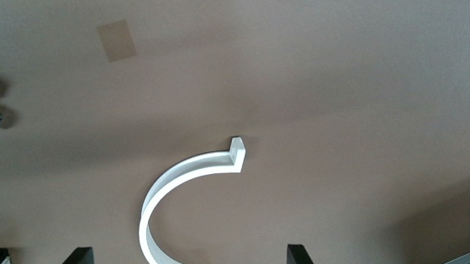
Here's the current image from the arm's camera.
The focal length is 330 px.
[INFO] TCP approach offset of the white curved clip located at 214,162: 144 millimeters.
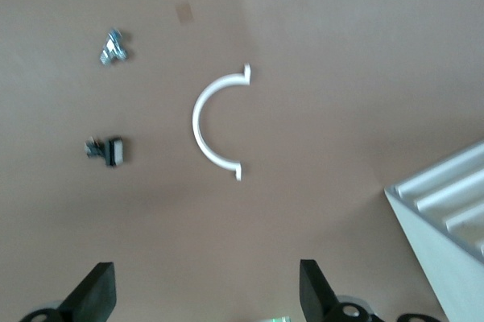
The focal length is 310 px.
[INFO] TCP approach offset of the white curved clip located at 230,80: 379 millimeters.
